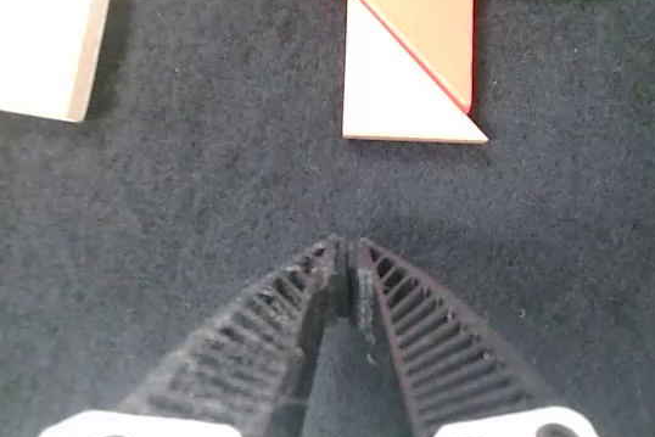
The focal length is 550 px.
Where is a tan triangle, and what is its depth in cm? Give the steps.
Position in the image: (393, 102)
Opposite edges: (343, 135), (419, 65)
Apparent span = √((419 - 343)² + (135 - 65)²) = 103 px
True span ≈ 2.5 cm
Depth = focal length · true span / apparent span = 550 · 2.5 / 103 = 13.3 cm
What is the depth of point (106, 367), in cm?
13.1
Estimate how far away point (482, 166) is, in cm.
13.8
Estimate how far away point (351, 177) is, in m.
0.136
